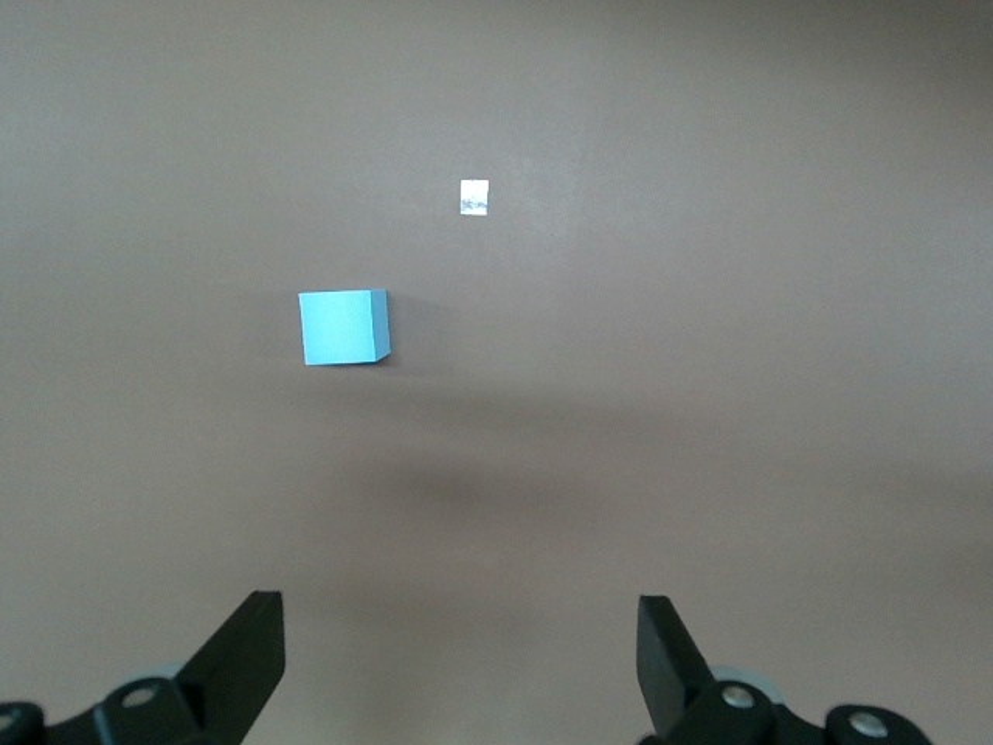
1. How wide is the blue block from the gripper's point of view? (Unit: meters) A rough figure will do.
0.07 meters
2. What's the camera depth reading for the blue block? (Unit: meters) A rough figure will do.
0.50 meters
